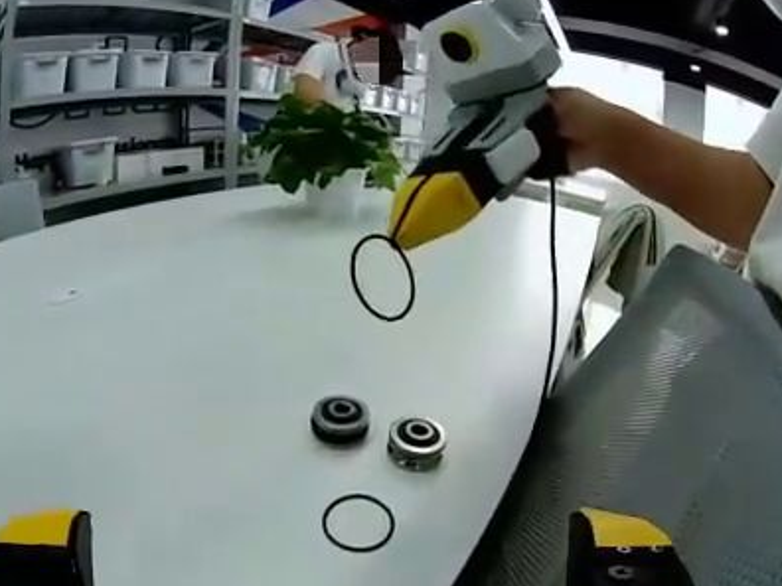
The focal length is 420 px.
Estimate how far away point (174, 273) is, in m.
0.607
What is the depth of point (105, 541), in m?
0.195
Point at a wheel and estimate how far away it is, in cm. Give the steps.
Location: (338, 421)
Edge pixels: (311, 420), (368, 420)
Apparent size = 368 - 311 = 57 px
True size ~ 4.1 cm
Distance from the camera = focal length * true size / apparent size = 420 * 4.1 / 57 = 30.2 cm
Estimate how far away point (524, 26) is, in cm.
18.8
